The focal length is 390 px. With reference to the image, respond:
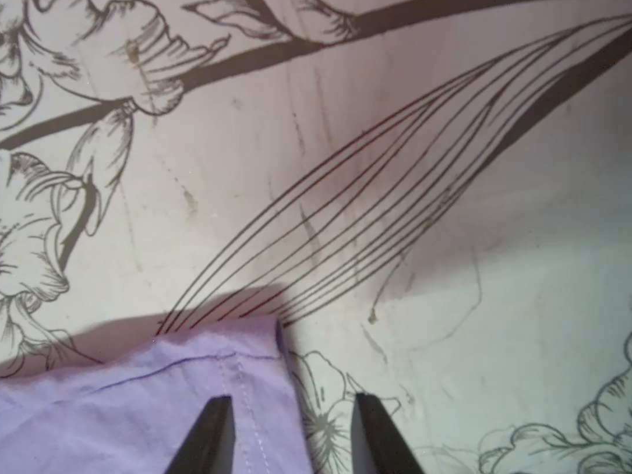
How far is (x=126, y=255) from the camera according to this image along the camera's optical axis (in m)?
0.116

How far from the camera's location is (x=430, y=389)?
0.415ft

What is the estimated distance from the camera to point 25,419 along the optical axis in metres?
0.138

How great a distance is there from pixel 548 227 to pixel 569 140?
2.1 centimetres

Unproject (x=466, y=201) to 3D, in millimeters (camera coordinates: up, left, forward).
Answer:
(9, -39, 105)

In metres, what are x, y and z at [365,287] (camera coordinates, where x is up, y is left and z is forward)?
(-0.013, -0.014, 0.115)

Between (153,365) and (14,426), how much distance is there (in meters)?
0.064

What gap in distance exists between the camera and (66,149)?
0.105m

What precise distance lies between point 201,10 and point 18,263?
3.64 inches

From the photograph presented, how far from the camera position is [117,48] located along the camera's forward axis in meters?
0.095

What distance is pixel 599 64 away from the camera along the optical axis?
0.303 feet

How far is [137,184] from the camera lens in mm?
108

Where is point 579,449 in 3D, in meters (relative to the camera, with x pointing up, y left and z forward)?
(-0.059, -0.079, 0.131)

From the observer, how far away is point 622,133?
3.85 inches

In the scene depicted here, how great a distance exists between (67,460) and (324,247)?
0.122 meters

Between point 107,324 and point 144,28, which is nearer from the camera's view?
point 144,28

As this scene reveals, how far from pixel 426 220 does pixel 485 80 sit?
0.036 meters

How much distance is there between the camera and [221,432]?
0.091m

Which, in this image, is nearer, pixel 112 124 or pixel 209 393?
pixel 112 124

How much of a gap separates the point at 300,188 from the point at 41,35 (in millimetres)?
78
